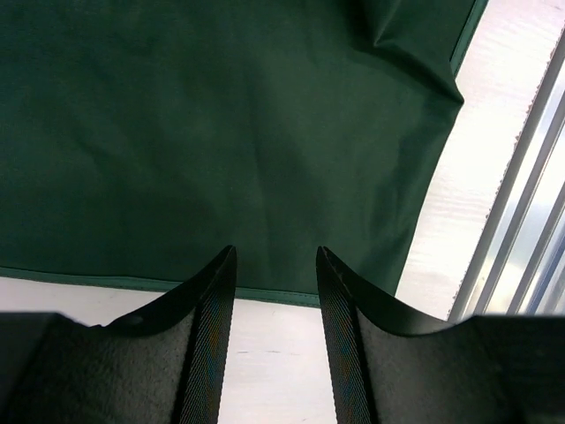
### Which is farther away in this picture, the spot at pixel (453, 345) or the spot at pixel (410, 136)?
The spot at pixel (410, 136)

### Say whether the spot at pixel (250, 397) is located less than 10 centimetres from the camera that shot this.
No

### Please report the distance between the lens and the spot at pixel (166, 79).
Roughly 15.9 centimetres

### Checking: how far is the spot at pixel (172, 92) from my camera right now?
Roughly 16.1 centimetres

